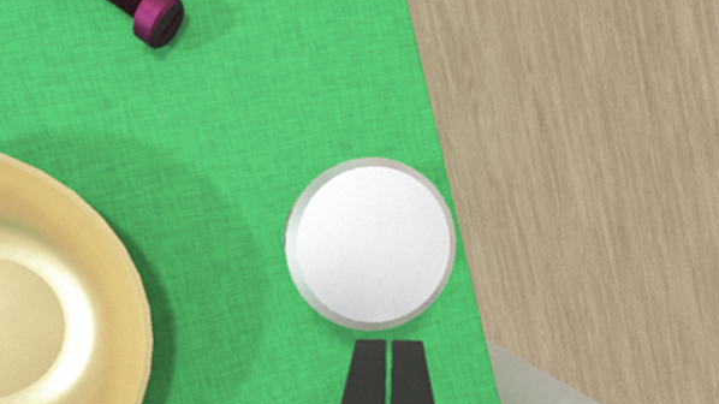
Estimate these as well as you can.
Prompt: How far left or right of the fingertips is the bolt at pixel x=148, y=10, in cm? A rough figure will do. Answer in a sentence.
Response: Centering the tool tip on the bolt at pixel x=148, y=10 calls for a sideways translation of 12 cm to the left.

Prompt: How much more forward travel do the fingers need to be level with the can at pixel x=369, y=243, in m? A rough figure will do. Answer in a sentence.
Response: Ignoring sideways offset, the can at pixel x=369, y=243 is ahead of the fingertips along the tool axis by 0.07 m.

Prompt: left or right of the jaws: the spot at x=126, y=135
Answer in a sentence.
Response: With the gripper as reference, the spot at x=126, y=135 sits to the left.

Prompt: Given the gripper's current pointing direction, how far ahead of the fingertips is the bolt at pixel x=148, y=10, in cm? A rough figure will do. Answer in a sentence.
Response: Along where the gripper points, the separation between its tips and the bolt at pixel x=148, y=10 is 18 cm.

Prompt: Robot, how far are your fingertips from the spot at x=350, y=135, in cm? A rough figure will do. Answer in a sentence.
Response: Measured at the fingertips, my distance to the spot at x=350, y=135 is 21 cm.

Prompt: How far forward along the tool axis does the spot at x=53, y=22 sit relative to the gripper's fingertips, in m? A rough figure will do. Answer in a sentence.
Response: Only counting the approach direction, the spot at x=53, y=22 is forward of the fingertip plane by 0.19 m.

